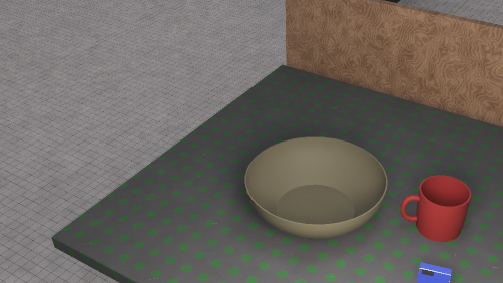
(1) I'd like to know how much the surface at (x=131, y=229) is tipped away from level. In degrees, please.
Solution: 0
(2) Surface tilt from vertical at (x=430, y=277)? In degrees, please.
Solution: 0
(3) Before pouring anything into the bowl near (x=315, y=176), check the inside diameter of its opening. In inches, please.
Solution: 10
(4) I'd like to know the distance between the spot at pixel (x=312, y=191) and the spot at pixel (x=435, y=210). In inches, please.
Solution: 10
